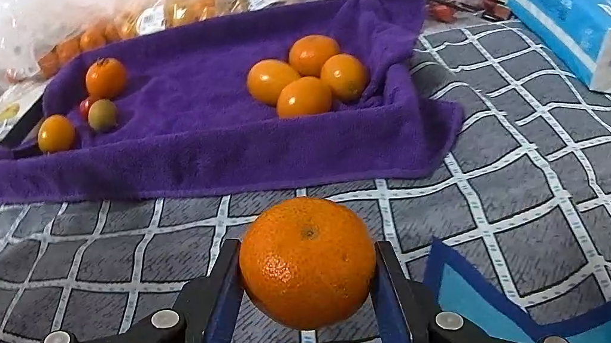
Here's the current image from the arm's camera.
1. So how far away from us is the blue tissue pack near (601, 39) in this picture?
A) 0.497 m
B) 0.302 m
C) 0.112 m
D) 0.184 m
D
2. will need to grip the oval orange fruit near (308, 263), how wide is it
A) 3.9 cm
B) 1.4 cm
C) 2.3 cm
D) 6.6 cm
A
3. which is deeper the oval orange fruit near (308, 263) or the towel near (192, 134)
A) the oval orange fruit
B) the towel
B
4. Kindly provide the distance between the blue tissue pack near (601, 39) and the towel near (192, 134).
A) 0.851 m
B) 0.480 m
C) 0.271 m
C
